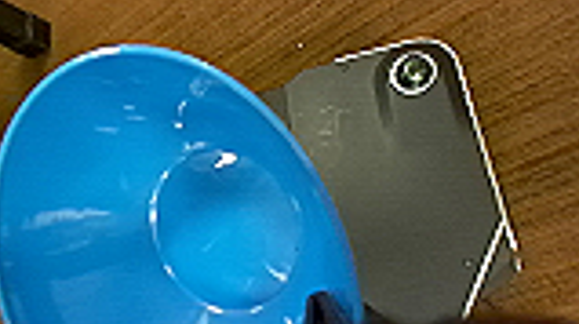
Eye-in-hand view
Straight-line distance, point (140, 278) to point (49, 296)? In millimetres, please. 41
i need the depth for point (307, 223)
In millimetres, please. 149
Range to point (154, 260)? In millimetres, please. 184
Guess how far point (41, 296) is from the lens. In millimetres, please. 157
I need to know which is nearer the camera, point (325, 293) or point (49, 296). point (325, 293)
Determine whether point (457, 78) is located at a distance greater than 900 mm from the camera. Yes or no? no
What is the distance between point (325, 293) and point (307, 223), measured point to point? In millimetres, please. 33
